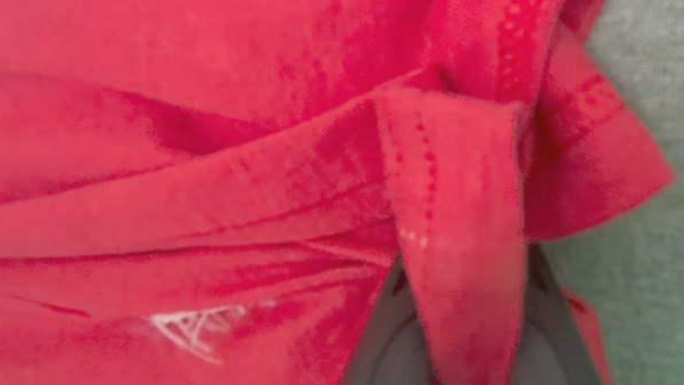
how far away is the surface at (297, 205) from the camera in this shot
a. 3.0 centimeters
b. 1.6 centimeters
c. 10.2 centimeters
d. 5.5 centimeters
c. 10.2 centimeters
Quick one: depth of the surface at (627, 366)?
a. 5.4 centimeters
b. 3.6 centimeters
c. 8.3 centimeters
c. 8.3 centimeters
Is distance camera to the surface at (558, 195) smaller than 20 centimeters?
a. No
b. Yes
b. Yes
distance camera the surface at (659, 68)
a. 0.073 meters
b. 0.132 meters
a. 0.073 meters
